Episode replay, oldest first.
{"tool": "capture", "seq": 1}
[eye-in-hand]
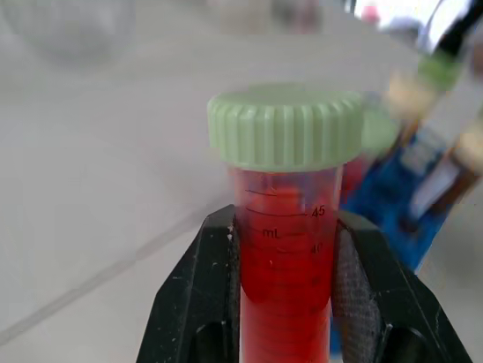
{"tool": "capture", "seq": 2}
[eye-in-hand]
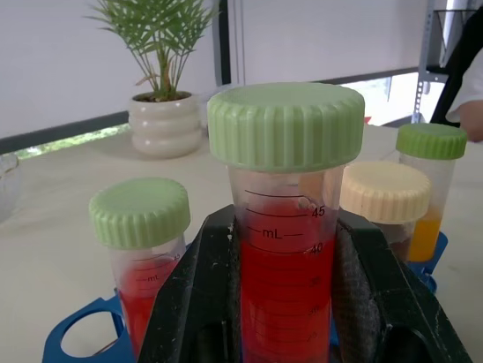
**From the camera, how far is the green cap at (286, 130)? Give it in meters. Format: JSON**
{"estimate_m": 0.061}

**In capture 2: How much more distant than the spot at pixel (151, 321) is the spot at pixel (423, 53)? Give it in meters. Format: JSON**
{"estimate_m": 1.136}

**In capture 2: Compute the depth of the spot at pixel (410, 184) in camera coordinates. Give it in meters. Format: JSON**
{"estimate_m": 0.128}

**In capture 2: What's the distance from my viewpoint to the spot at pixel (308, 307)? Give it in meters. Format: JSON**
{"estimate_m": 0.081}

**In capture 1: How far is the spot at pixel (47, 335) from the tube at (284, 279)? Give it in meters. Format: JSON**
{"estimate_m": 0.187}

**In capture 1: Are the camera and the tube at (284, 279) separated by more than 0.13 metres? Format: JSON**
{"estimate": false}

